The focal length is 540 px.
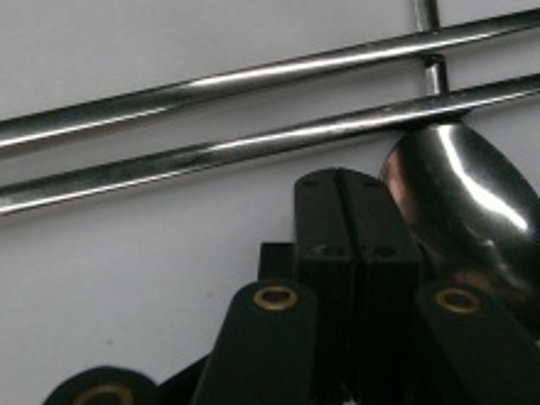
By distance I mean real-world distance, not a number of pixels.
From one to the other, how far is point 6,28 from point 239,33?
0.186 feet

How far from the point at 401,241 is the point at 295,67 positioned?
60 millimetres

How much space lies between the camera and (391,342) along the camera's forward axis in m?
0.069

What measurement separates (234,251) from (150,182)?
2.4 cm

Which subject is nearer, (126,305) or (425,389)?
(425,389)

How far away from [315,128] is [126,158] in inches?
1.63

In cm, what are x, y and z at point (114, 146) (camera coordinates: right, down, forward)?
(-3.4, -1.2, 11.7)

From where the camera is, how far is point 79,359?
10.6 centimetres

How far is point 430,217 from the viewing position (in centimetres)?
8.8

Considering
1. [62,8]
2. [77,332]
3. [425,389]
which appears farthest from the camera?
[62,8]

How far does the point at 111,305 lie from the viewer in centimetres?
10.8

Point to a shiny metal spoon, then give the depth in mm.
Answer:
(479,229), 83 mm

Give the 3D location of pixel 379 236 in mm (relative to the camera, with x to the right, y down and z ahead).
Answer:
(15, 5, 72)

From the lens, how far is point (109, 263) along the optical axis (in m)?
0.110

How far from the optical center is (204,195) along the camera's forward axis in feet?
0.371

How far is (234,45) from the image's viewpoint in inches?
4.80

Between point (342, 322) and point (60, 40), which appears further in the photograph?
point (60, 40)

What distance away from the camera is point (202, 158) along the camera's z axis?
0.115 metres
